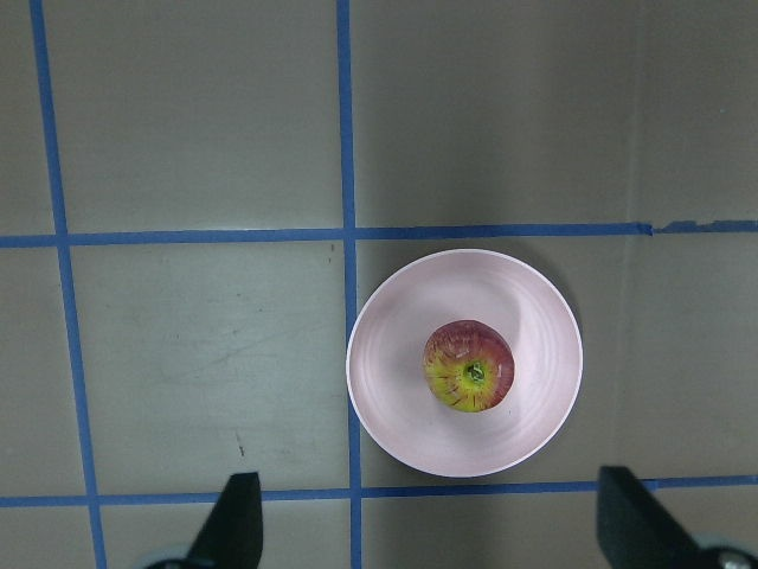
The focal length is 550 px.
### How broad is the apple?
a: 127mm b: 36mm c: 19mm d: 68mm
d

